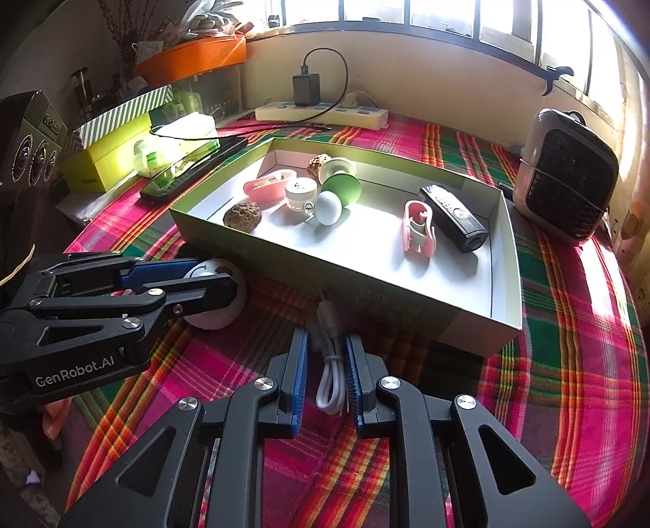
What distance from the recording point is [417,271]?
16.2cm

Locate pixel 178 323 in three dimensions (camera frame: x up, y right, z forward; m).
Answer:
(-0.033, -0.094, 0.142)

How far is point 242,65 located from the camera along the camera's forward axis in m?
0.429

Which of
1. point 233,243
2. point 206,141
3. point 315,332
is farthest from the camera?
point 206,141

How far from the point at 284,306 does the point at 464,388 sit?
117 millimetres

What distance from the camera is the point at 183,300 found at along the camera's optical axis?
0.334ft

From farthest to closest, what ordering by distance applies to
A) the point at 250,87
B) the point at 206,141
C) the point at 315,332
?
the point at 250,87 → the point at 206,141 → the point at 315,332

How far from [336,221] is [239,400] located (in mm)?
156

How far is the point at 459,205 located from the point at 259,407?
196 millimetres

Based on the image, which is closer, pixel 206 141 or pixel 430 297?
pixel 430 297

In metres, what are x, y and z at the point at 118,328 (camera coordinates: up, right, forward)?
(-0.018, -0.067, 0.061)

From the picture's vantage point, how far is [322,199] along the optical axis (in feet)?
0.587

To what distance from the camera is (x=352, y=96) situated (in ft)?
1.219

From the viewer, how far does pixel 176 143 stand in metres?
0.292

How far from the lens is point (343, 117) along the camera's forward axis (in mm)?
364

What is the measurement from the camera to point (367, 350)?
5.10 inches

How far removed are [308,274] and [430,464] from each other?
11.1 centimetres

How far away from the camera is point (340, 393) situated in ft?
0.326

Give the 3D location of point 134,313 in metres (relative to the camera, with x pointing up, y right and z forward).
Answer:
(-0.016, -0.075, 0.078)

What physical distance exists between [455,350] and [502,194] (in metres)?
0.144

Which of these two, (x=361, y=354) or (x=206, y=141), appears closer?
(x=361, y=354)

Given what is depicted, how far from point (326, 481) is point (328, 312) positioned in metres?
0.085

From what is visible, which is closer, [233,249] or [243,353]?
[243,353]
